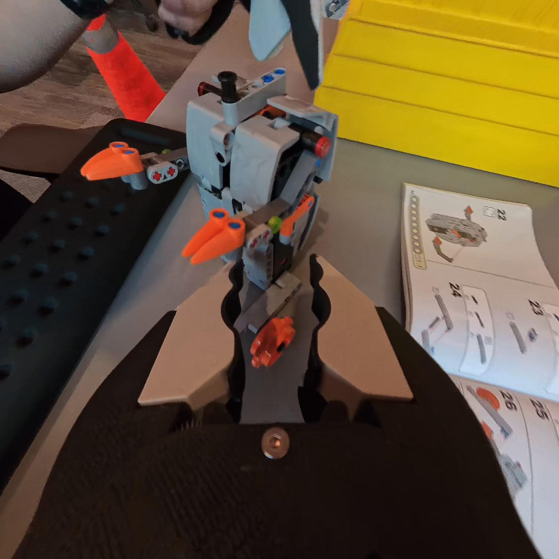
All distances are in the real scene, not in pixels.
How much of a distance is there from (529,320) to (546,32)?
1.190 feet

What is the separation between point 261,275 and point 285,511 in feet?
0.421

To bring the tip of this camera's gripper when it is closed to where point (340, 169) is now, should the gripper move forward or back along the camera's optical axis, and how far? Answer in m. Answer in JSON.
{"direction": "forward", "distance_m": 0.098}

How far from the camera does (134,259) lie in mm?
197

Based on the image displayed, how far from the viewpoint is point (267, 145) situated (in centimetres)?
9.3

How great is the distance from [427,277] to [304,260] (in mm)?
100

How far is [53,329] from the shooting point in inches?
6.25

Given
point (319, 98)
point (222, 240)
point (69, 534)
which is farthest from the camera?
point (319, 98)

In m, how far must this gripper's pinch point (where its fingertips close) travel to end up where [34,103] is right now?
2.040

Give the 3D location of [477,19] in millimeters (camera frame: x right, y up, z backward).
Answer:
(238, 314, -283)

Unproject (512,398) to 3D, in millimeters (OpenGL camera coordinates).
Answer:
(165, -84, -166)

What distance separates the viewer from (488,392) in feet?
0.545

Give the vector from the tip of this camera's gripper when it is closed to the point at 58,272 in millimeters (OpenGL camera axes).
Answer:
(-162, -8, -20)

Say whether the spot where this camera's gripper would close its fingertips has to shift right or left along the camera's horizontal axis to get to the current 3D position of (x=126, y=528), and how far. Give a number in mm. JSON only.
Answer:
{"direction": "left", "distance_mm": 24}

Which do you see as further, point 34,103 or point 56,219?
point 34,103

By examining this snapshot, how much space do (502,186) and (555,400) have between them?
0.678 feet

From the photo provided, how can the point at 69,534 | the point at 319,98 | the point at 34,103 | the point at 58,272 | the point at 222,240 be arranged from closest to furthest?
the point at 69,534, the point at 222,240, the point at 58,272, the point at 319,98, the point at 34,103

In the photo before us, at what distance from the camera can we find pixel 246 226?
97 millimetres

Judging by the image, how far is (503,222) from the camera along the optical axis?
229 millimetres

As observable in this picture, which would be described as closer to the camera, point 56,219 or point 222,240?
point 222,240

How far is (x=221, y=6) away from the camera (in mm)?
175

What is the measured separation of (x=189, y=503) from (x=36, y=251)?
226mm

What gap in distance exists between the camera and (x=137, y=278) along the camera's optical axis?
196mm

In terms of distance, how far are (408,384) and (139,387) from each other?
2.95 inches

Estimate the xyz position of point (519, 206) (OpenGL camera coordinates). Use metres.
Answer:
(0.241, 0.073, -0.235)

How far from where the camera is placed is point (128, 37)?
1584mm

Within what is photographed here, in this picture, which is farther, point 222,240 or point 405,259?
point 405,259
